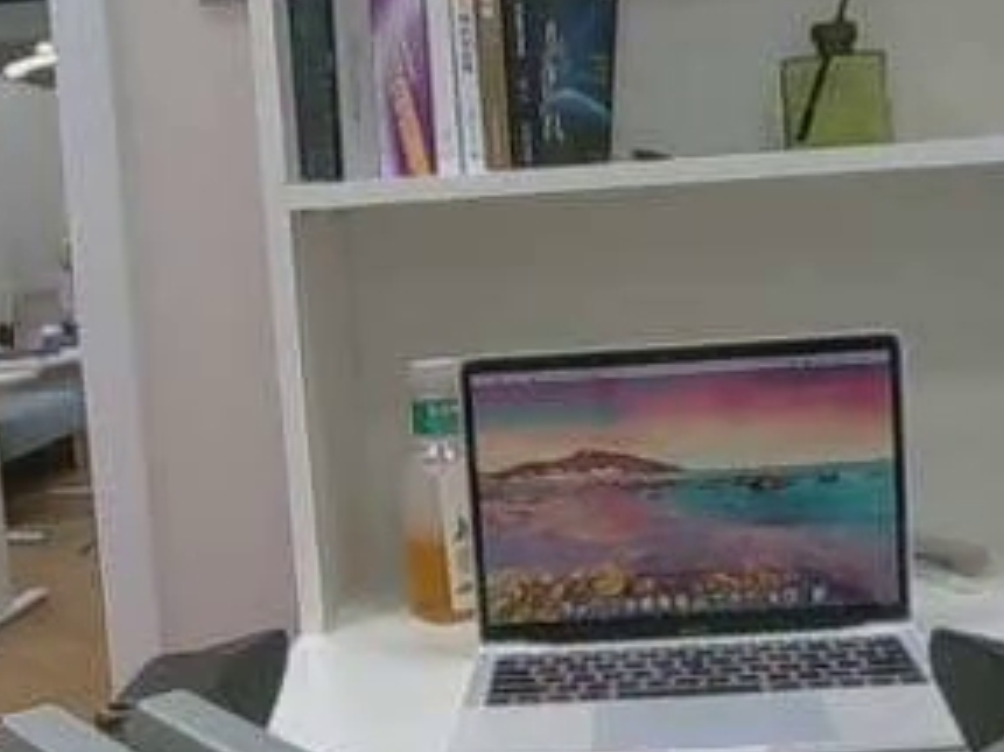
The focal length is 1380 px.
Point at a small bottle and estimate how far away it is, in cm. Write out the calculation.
Location: (439, 505)
Opposite edges: (431, 361), (442, 619)
Apparent size = √((442 - 431)² + (619 - 361)²) = 258 px
Physical size ≈ 19.6 cm
Depth = focal length · physical size / apparent size = 1380 · 19.6 / 258 = 104.8 cm
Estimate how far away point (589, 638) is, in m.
0.932
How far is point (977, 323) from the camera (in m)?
1.222
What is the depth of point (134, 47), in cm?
124.2
